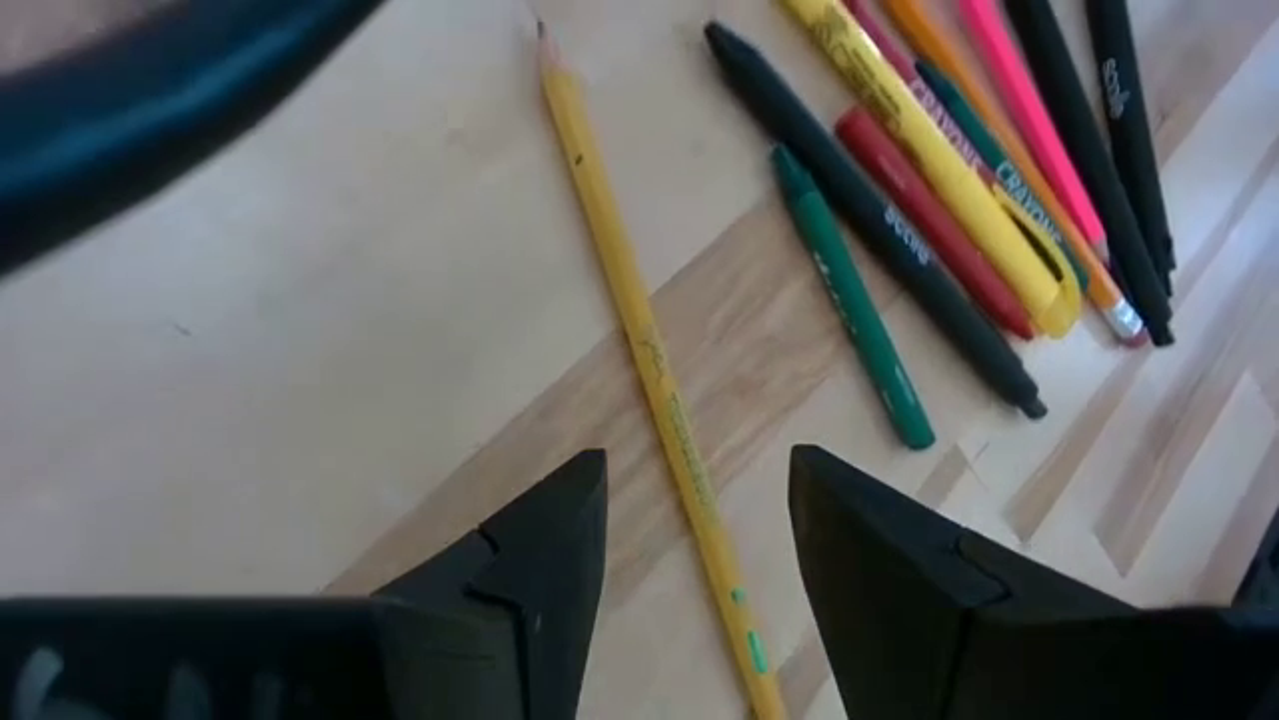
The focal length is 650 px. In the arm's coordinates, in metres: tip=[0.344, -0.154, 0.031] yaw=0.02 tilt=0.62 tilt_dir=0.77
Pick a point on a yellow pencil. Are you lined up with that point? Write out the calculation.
Yellow pencil: at (640, 363)
Where the gripper would land, going straight down: (616, 463)
Error right in the picture ≈ 0.004 m
Error up in the picture ≈ 0.022 m
Picture right, in the arm's axes = (cos(yaw), sin(yaw)) = (cos(0.02), sin(0.02)) = (1.000, 0.020)
Picture up, in the arm's axes = (-sin(yaw), cos(yaw)) = (-0.020, 1.000)
Move = error right × picture right + error up × picture up = 0.004 × (1.000, 0.020) + 0.022 × (-0.020, 1.000) = (0.004, 0.022) m
Goal = tip + move = (0.344, -0.154) + (0.004, 0.022) = (0.348, -0.132) m
Length of the move = √(0.004² + 0.022²) = 0.022 m
Lined up (within 0.02 m)? 0.022 ≥ 0.02, so no
